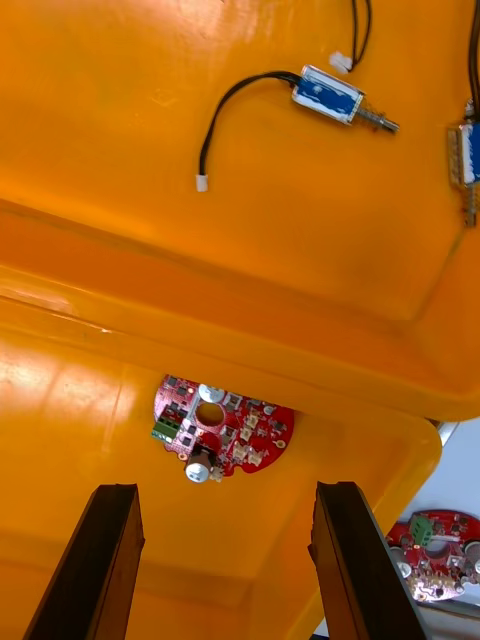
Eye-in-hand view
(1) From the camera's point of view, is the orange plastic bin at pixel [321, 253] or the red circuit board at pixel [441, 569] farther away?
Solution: The red circuit board.
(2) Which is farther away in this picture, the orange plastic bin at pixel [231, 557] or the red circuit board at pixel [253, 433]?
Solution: the orange plastic bin
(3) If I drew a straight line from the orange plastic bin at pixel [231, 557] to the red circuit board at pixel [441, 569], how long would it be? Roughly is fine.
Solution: About 169 mm apart.
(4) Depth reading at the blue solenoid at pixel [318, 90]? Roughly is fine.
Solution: The camera is 175 mm from the blue solenoid at pixel [318, 90].
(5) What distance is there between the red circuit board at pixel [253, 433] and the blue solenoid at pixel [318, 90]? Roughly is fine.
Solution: About 197 mm, straight-line.
